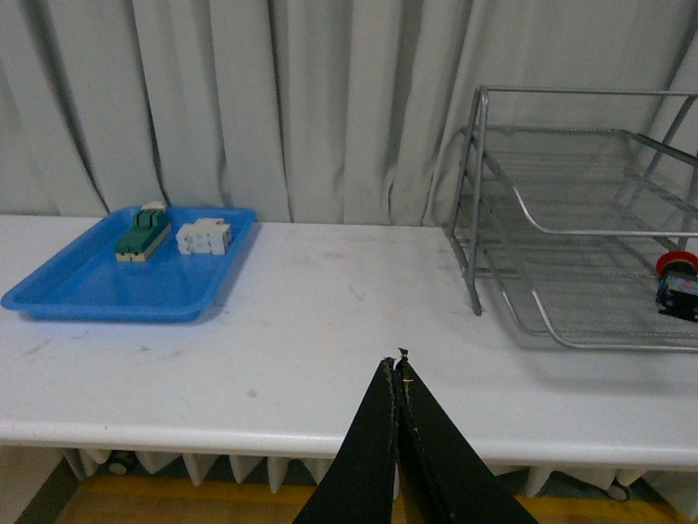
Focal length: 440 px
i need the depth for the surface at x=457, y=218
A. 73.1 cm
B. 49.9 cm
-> A. 73.1 cm
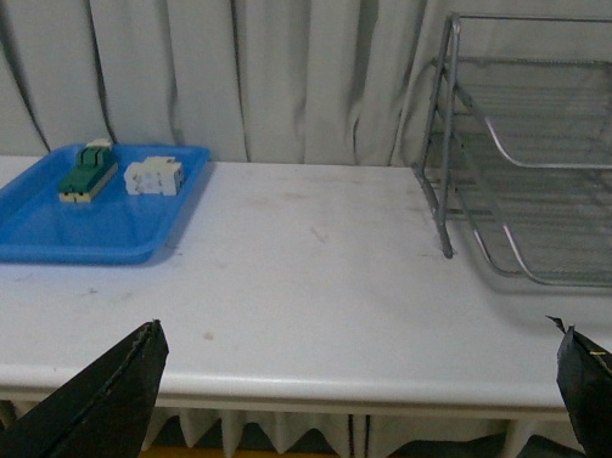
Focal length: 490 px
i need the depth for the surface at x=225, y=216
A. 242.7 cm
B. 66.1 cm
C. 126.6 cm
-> B. 66.1 cm
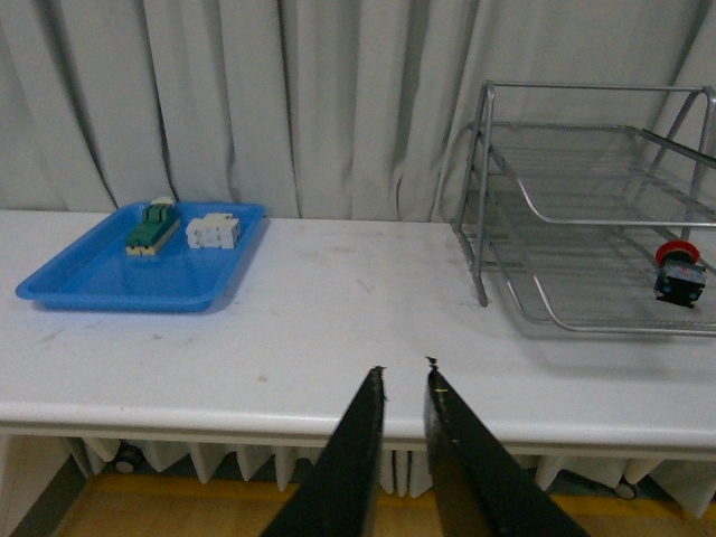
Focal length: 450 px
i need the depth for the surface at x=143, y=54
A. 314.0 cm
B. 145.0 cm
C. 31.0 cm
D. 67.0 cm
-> D. 67.0 cm
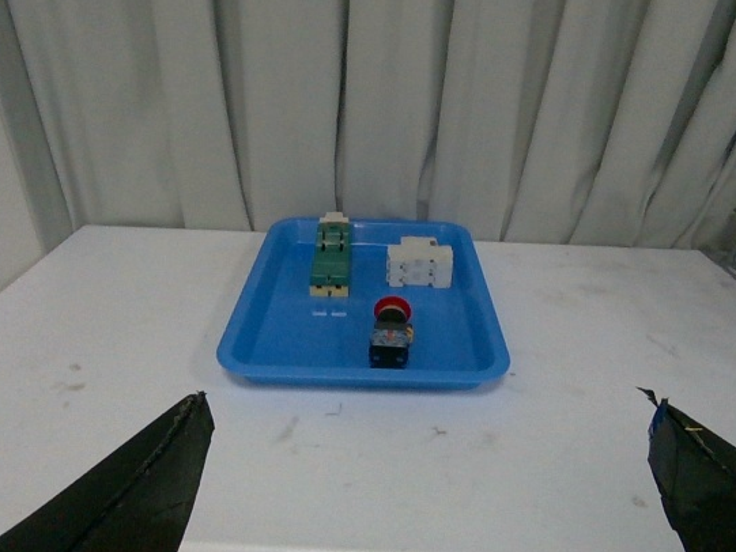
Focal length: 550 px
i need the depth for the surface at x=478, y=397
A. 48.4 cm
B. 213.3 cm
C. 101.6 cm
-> A. 48.4 cm
